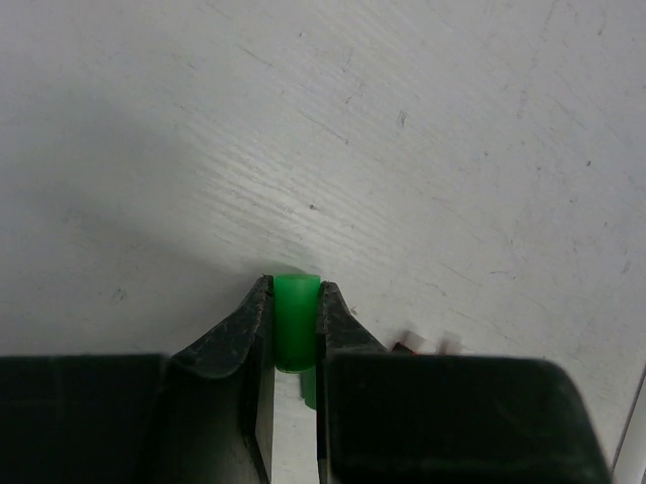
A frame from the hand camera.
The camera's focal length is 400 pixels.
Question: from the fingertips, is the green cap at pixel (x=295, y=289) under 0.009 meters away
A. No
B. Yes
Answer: A.

